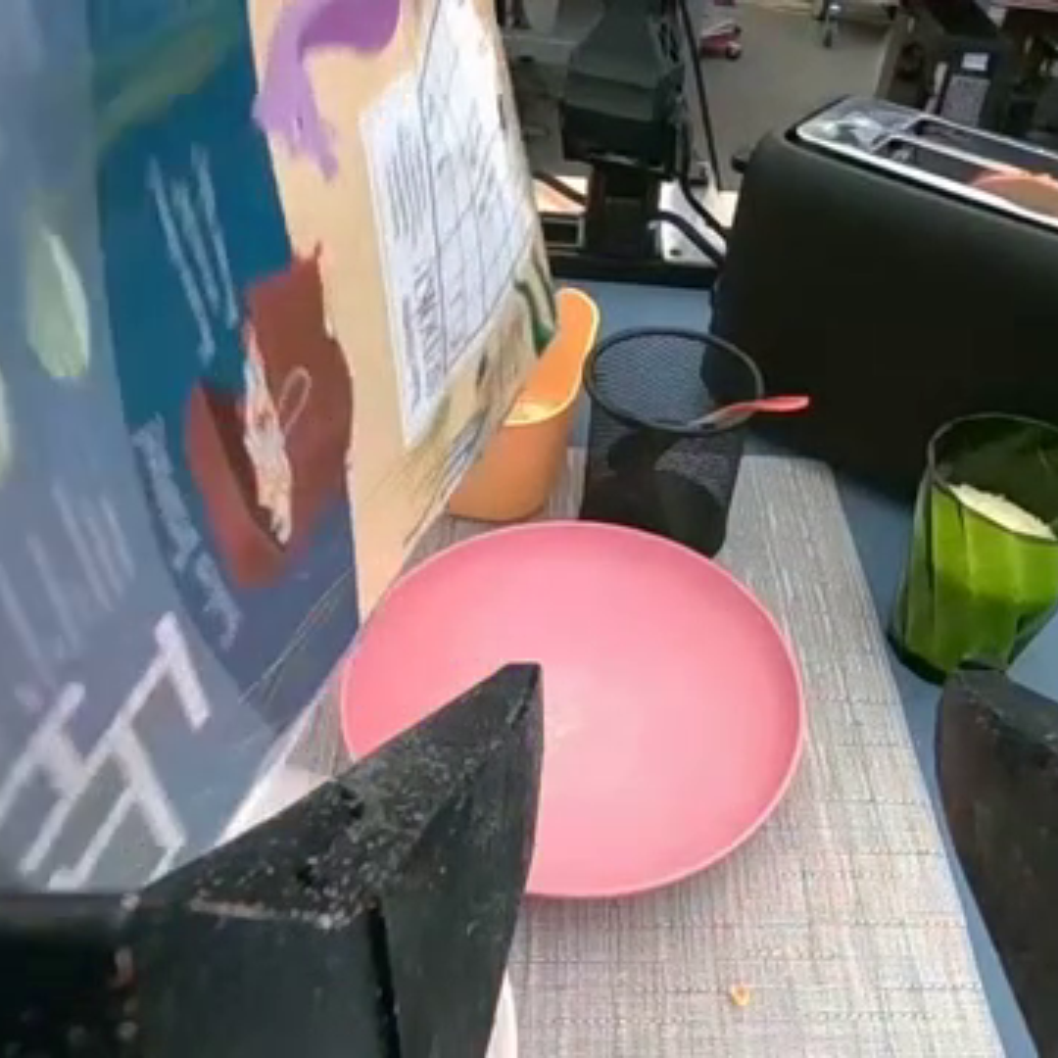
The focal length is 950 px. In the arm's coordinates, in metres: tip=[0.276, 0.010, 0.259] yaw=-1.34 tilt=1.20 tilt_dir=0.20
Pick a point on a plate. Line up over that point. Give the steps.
Plate: pixel (583, 598)
Where the gripper would land: below the picture
Error right in the picture ≈ -0.018 m
Error up in the picture ≈ 0.266 m
Picture right, in the arm's axes = (cos(yaw), sin(yaw)) = (cos(-1.34), sin(-1.34)) = (0.229, -0.973)
Picture up, in the arm's axes = (-sin(yaw), cos(yaw)) = (0.973, 0.229)
Move = error right * picture right + error up * picture up = -0.018 * (0.229, -0.973) + 0.266 * (0.973, 0.229) = (0.255, 0.078) m
Target = tip + move = (0.276, 0.010) + (0.255, 0.078) = (0.531, 0.088) m
Length of the move = sqrt(0.255^2 + 0.078^2) = 0.267 m
Lined up before moving (within 0.02 m)? 0.267 >= 0.02, so no
